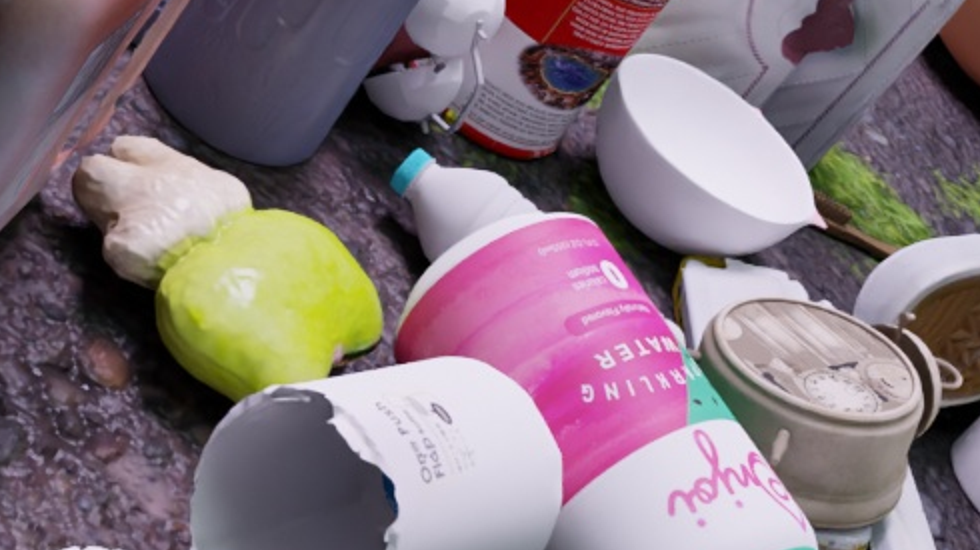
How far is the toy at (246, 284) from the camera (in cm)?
62.6
